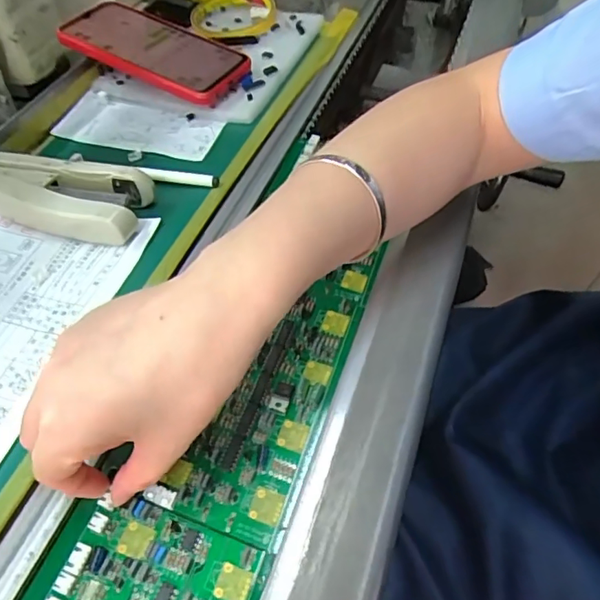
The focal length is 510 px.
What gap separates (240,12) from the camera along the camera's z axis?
532 mm

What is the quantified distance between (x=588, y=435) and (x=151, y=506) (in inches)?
13.24

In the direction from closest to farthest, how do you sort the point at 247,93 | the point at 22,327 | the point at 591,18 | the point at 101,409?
the point at 101,409 < the point at 591,18 < the point at 22,327 < the point at 247,93

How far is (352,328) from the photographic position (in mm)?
314

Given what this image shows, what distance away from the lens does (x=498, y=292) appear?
98.1 cm

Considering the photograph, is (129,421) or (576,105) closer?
(129,421)

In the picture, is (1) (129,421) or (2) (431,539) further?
(2) (431,539)

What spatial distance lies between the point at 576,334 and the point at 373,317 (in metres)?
0.238

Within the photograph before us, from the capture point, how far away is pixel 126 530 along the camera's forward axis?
9.24 inches

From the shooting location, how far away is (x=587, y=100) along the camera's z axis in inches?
9.95

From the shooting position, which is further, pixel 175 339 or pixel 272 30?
pixel 272 30

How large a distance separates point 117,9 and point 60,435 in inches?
16.86

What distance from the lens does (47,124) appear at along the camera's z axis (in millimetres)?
408

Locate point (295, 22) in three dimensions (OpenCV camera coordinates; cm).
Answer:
(-0.6, -27.1, 51.1)

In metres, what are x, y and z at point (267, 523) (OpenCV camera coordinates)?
(-0.016, 0.107, 0.241)

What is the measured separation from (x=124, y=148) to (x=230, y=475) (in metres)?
0.282

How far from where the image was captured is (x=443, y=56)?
0.775m

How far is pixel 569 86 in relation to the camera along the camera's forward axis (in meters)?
0.255

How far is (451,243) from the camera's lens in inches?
13.62

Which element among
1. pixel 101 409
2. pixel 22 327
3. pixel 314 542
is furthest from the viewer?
pixel 22 327

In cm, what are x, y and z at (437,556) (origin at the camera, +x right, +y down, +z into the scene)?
(10.1, 18.9, 37.9)

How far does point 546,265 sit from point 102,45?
0.815 meters

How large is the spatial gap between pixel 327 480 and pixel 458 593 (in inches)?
7.36
